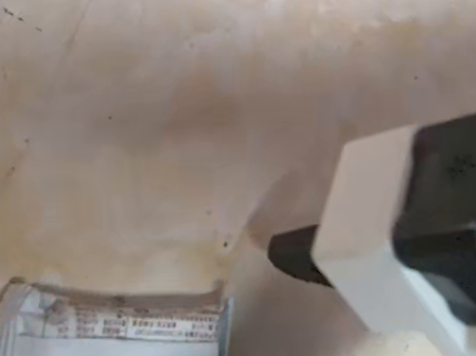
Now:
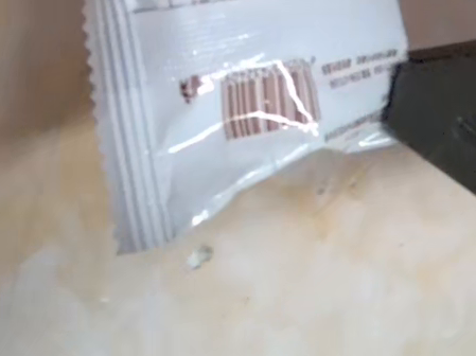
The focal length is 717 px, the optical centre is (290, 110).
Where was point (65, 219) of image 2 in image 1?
out of view
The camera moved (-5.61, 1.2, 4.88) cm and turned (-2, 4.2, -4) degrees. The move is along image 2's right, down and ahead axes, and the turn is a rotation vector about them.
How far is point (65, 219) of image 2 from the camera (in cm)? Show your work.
In image 1: out of view, so can't triangulate
Depth by eye ≈ 15.8 cm
